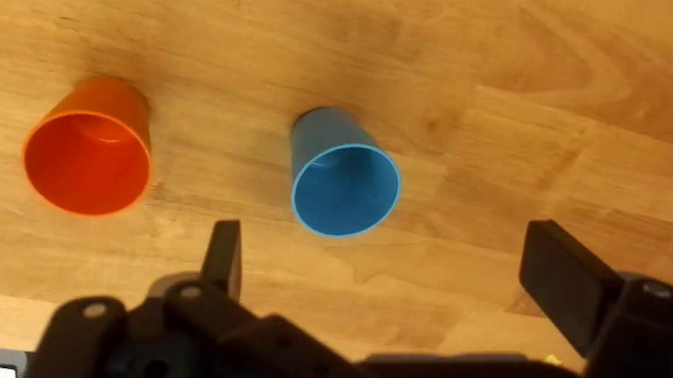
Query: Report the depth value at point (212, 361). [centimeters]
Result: Looks like 9.7cm.
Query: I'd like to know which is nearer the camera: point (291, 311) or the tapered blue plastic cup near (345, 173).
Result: Should be the tapered blue plastic cup near (345, 173).
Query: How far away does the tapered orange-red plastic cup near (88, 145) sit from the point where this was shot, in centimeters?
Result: Close to 39.0cm.
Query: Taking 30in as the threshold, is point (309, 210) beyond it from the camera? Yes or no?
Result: No.
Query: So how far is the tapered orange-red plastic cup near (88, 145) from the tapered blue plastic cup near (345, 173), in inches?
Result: That's roughly 8.0in.
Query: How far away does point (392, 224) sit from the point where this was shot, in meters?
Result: Estimated at 0.499m.
